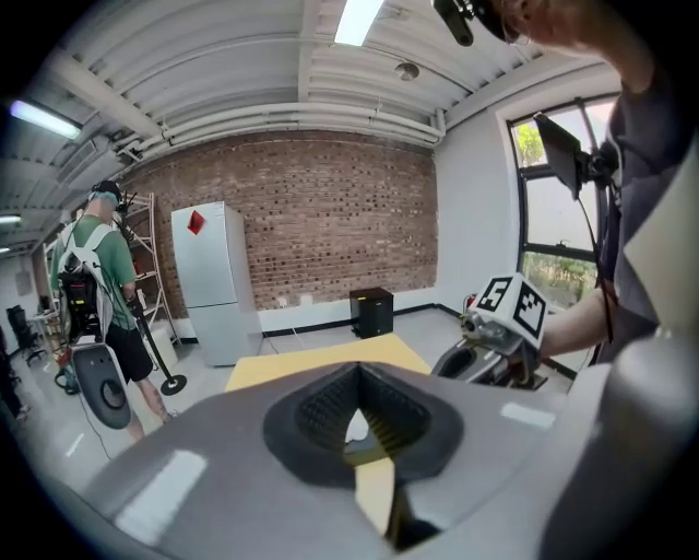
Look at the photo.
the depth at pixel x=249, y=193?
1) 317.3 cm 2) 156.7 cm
2
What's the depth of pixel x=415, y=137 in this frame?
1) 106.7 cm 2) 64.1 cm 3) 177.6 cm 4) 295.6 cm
3
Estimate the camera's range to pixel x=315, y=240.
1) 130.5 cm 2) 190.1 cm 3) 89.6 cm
2
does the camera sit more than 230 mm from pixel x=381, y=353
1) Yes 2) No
1
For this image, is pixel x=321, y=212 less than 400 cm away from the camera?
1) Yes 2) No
1
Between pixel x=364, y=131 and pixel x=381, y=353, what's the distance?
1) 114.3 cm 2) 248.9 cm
2
